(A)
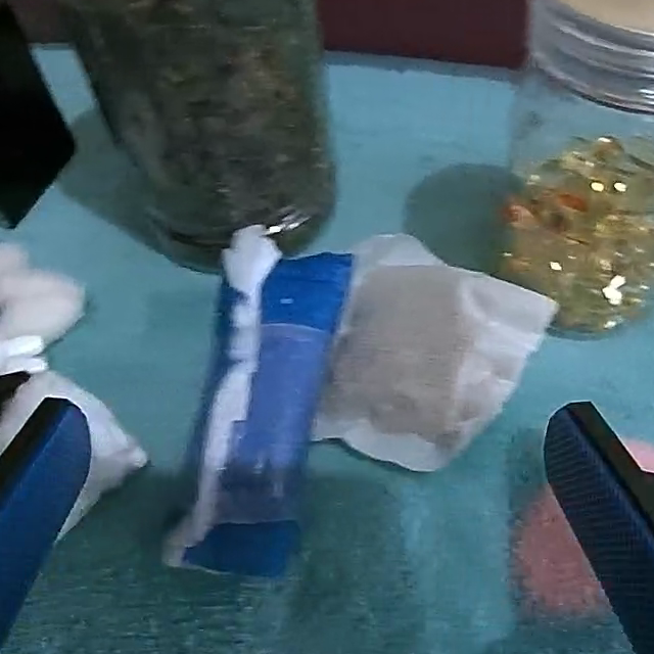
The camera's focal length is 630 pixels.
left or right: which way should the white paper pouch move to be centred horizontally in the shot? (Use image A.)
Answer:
left
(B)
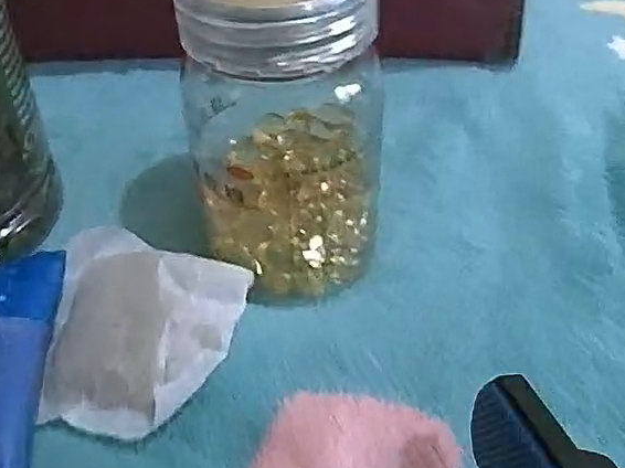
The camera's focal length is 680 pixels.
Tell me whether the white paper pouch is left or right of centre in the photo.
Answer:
left
